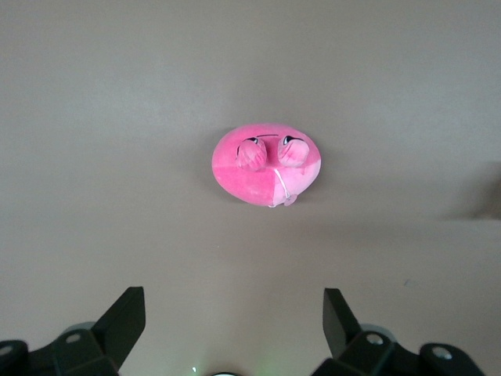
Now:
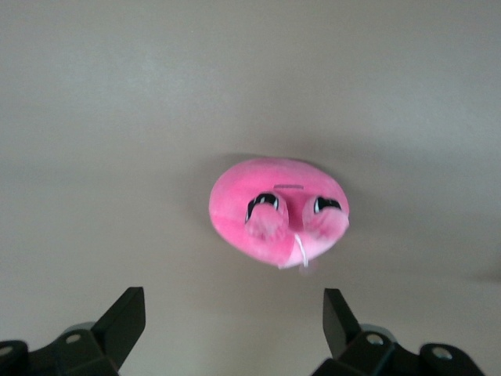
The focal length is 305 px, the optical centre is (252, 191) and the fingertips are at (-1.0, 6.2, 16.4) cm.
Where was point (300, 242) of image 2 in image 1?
[279, 175]
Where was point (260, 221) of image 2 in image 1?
[244, 152]
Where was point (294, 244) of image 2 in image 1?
[275, 177]
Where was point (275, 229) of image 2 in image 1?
[255, 156]
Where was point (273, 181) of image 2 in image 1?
[256, 133]
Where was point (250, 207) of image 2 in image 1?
[238, 148]
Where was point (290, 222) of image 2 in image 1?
[269, 158]
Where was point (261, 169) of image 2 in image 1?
[247, 127]
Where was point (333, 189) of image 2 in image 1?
[303, 137]
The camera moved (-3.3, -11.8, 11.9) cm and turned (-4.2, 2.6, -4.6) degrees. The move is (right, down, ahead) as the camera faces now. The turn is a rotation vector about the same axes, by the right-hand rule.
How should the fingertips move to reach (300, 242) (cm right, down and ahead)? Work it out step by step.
Same point in image 1: (279, 175)
Lens distortion: small
Without the rotation = (279, 175) rotated by (4.2, -2.6, 4.6) degrees = (267, 154)
Shift in y = 154 − 242 = -88 px
Pixels from centre = 154 − 191 = -37 px
Depth = (focal length × move down − pixels from centre × move ahead) ÷ shift = (305 × (-11.8) − (-37) × 11.9) ÷ (-88) = (-3599 − (-440.3)) ÷ (-88) = -3158.7 ÷ (-88) = 35.9 cm
Right of the camera = (x − centre x) × depth ÷ focal length = (300 − 252) × 35.9 ÷ 305 = 5.6 cm
Down from the camera = (y − centre y) × depth ÷ focal length = (242 − 191) × 35.9 ÷ 305 = 6.0 cm
From the fingertips = (right, down, depth) − fingertips = (5.6, 6.0, 35.9) − (-1.0, 6.2, 16.4) = (6.6, -0.2, 19.5) cm
Between the fingers? no
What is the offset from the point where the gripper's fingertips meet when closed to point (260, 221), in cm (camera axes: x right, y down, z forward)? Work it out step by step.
Same point in image 1: (244, 152)
Lens distortion: small
Without the rotation = (244, 152) rotated by (4.2, -2.6, 4.6) degrees = (234, 128)
Shift in y = 128 − 221 = -93 px
Pixels from centre = 128 − 191 = -63 px
Depth = (focal length × move down − pixels from centre × move ahead) ÷ shift = (305 × (-11.8) − (-63) × 11.9) ÷ (-93) = (-3599 − (-749.7)) ÷ (-93) = -2849.3 ÷ (-93) = 30.6 cm
Right of the camera = (x − centre x) × depth ÷ focal length = (260 − 252) × 30.6 ÷ 305 = 0.8 cm
Down from the camera = (y − centre y) × depth ÷ focal length = (221 − 191) × 30.6 ÷ 305 = 3.0 cm
From the fingertips = (right, down, depth) − fingertips = (0.8, 3.0, 30.6) − (-1.0, 6.2, 16.4) = (1.8, -3.2, 14.2) cm
Between the fingers? no
